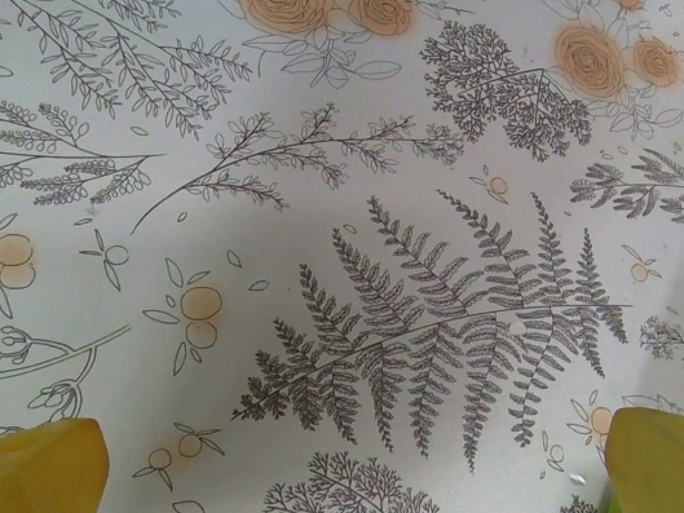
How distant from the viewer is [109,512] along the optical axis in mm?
142

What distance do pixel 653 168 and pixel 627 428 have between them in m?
0.188

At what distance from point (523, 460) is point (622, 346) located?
0.065 meters

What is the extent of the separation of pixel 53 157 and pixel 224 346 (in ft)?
0.271

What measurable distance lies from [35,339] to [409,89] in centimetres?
16.1

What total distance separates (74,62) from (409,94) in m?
0.124

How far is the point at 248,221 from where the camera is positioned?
17.4cm

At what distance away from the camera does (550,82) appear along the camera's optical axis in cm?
22.9

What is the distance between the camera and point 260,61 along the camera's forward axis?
0.191 meters

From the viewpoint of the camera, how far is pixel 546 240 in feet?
0.674

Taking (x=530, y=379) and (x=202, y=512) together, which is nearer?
(x=202, y=512)

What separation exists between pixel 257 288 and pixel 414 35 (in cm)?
12.9

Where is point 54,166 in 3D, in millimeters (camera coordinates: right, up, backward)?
(-92, 29, -162)

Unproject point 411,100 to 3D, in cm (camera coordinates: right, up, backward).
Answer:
(2.9, 6.4, -20.5)

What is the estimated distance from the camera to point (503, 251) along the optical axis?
19.9 centimetres

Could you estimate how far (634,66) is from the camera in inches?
9.71

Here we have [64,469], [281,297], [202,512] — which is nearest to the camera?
[64,469]

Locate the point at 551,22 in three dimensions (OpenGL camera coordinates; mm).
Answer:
(101, 112, -239)

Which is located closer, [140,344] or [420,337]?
[140,344]

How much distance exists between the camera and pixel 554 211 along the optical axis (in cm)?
21.0

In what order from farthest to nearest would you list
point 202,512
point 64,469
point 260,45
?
point 260,45 → point 202,512 → point 64,469

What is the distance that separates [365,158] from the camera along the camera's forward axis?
19.3 cm
